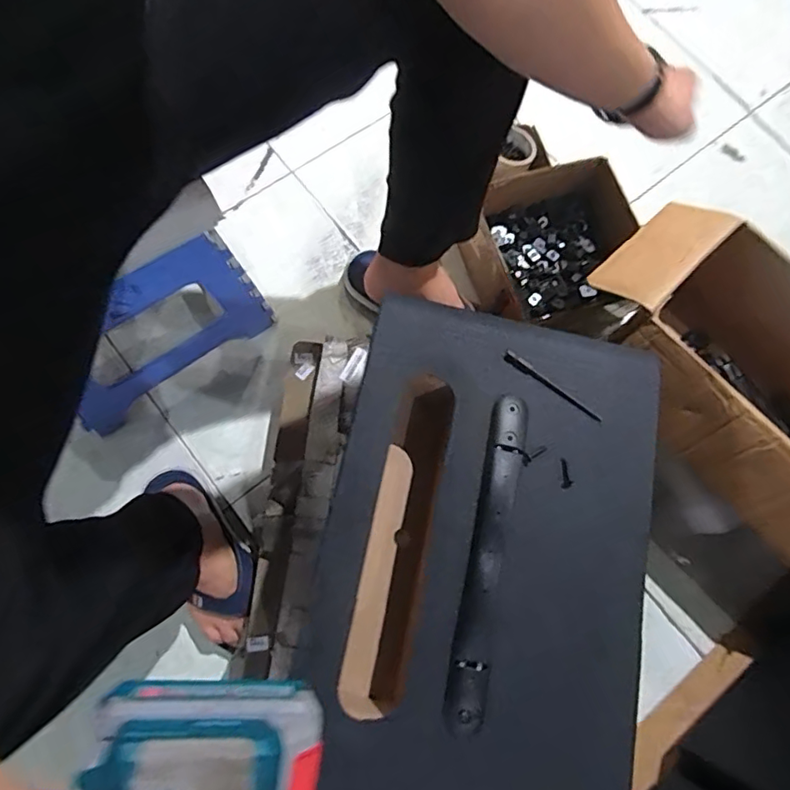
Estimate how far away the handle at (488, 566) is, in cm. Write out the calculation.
Edges: (516, 397), (460, 736)
True span ≈ 27.1 cm
Apparent span = √((516 - 460)² + (736 - 397)²) = 344 px
Focal length ≈ 550 px
Distance from the camera = focal length × true span / apparent span = 550 × 27.1 / 344 = 43.3 cm
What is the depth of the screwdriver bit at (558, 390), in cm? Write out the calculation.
Edges: (504, 353), (601, 419)
True span ≈ 10.2 cm
Apparent span = √((601 - 504)² + (419 - 353)²) = 117 px
Distance from the camera = focal length × true span / apparent span = 550 × 10.2 / 117 = 47.9 cm
